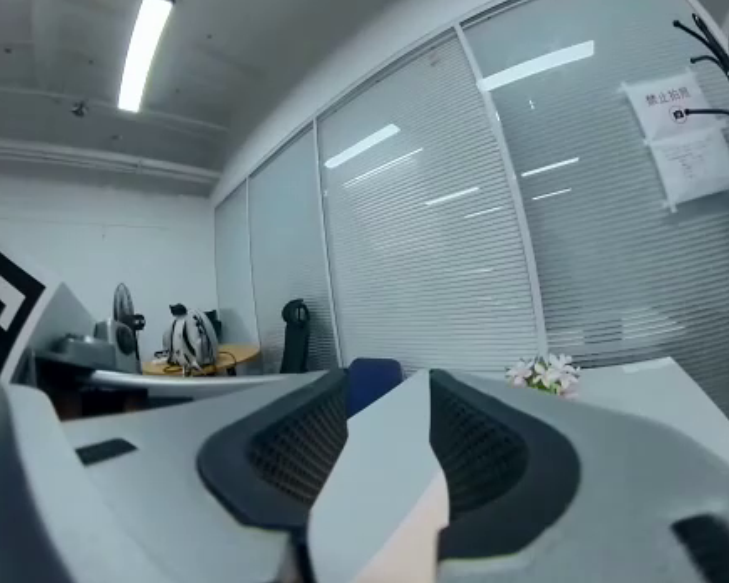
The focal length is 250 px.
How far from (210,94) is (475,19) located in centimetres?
304.7

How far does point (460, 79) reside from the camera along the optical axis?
824mm

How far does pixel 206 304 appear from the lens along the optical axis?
2845 millimetres

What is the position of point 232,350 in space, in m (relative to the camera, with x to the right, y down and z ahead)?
(-1.100, 0.518, 2.019)

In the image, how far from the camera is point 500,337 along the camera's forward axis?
0.895 metres

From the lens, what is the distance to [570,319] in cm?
72.0

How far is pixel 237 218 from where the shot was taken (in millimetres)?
2393

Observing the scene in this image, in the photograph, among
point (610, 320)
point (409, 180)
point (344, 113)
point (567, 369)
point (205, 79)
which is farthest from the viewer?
point (205, 79)

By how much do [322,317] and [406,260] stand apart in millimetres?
690

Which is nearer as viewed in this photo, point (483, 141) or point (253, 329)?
point (483, 141)

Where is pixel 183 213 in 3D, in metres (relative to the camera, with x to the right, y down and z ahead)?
(-2.305, -0.894, 2.740)

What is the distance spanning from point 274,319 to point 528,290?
5.809ft

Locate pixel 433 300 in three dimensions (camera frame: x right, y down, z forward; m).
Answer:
(0.294, 0.044, 1.065)

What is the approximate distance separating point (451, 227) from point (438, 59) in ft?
2.797

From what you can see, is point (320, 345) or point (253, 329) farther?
point (253, 329)

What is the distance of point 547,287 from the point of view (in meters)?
0.761

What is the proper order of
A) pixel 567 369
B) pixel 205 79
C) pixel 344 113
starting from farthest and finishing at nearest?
1. pixel 205 79
2. pixel 344 113
3. pixel 567 369

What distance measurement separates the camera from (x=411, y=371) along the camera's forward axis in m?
1.181

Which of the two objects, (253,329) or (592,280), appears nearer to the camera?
(592,280)

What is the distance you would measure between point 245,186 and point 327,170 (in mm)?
1259

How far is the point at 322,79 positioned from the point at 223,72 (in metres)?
1.640

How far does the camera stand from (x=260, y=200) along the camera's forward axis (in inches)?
79.53

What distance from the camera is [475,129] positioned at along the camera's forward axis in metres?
0.832
